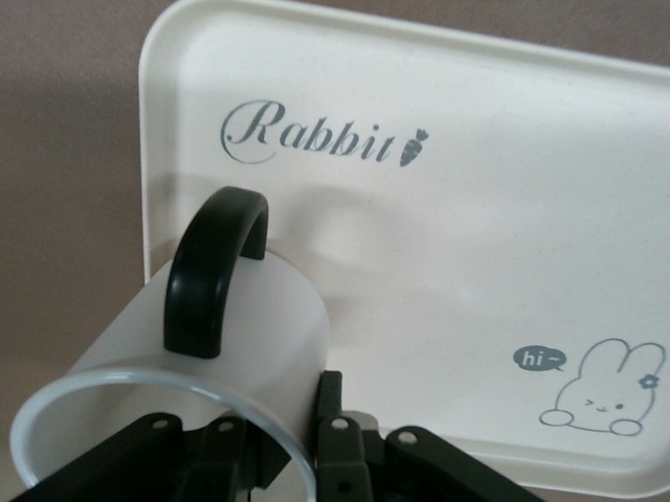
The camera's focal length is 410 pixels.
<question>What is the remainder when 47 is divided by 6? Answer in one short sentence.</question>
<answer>The remainder is 5.</answer>
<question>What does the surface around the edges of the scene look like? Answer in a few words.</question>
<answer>A plain brownish surface.</answer>
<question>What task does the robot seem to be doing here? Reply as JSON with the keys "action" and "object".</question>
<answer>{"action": "picking up or placing", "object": "mug"}</answer>
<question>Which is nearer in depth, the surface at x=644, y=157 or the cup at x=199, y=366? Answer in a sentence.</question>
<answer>The nearer one is the cup at x=199, y=366.</answer>
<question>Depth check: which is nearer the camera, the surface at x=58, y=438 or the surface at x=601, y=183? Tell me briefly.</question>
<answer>The surface at x=58, y=438.</answer>
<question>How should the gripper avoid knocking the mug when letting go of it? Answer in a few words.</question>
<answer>Open slowly, then back straight out.</answer>
